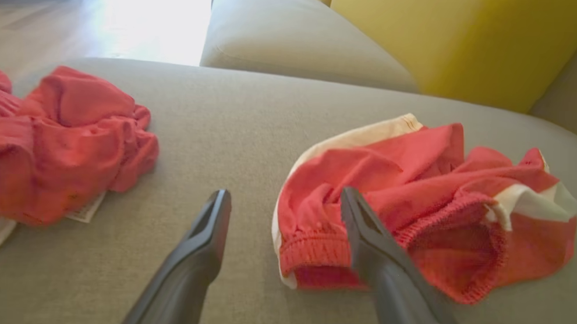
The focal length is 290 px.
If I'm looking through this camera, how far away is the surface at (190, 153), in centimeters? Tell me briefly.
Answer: 26.7 centimetres.
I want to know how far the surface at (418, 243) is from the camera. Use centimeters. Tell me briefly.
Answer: It's about 21.5 centimetres away.
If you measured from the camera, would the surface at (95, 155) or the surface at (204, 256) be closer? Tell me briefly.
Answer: It's the surface at (204, 256).
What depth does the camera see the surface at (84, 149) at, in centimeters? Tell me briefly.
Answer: The camera is 18.3 centimetres from the surface at (84, 149).
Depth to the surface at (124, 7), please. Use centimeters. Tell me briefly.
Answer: It's about 195.8 centimetres away.
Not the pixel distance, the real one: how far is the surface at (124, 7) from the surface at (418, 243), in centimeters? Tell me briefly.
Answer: It's about 242.1 centimetres.
